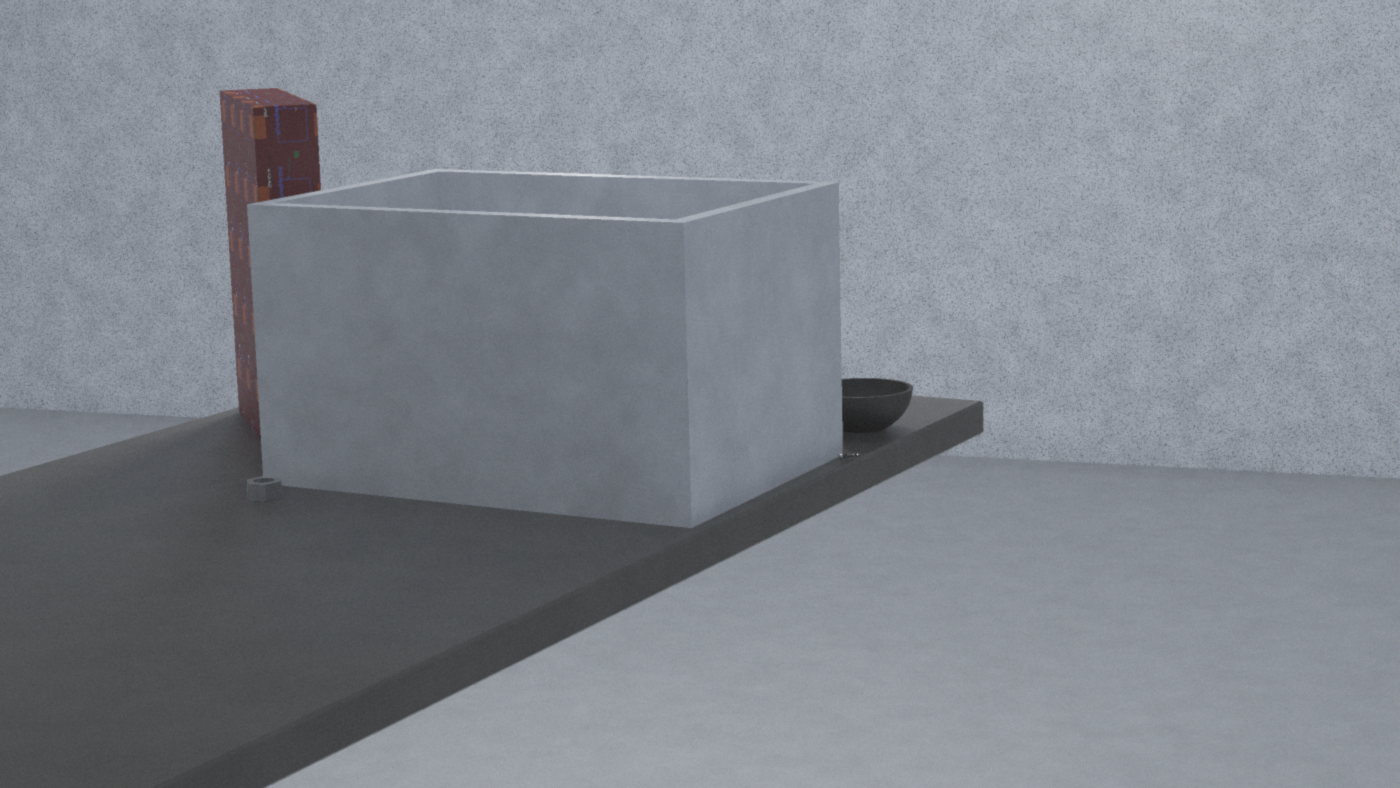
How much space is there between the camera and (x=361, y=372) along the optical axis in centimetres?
193.4

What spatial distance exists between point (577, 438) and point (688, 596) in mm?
2436

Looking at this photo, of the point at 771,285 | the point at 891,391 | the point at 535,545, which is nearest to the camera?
the point at 535,545

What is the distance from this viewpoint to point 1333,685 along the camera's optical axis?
3712mm

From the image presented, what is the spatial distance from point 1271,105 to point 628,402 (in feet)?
11.01

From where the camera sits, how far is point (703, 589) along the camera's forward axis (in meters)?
4.31

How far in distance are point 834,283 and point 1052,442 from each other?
3255 mm

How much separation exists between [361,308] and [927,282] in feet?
11.11

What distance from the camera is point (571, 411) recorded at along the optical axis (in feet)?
6.08

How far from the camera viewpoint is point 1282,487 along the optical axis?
4.93m

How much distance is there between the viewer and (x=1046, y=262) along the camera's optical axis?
5137 mm

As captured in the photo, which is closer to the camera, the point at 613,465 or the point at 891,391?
the point at 613,465

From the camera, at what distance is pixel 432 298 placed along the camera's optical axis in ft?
6.21

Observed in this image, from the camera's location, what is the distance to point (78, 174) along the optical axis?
19.228 feet

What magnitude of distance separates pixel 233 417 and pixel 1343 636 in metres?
2.23

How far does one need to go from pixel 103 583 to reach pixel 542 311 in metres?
0.37

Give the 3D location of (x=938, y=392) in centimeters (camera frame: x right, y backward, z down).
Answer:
(49.3, -526.5, -0.3)

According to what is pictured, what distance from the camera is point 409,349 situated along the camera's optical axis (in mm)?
1910

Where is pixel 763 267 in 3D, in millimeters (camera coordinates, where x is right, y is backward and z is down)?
(47, -1898, -94)

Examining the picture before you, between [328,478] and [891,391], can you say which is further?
[891,391]

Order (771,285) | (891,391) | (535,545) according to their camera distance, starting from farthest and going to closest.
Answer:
1. (891,391)
2. (771,285)
3. (535,545)

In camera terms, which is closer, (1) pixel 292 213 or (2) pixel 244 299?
(1) pixel 292 213

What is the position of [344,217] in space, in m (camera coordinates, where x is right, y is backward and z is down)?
(-0.267, -1.915, -0.133)
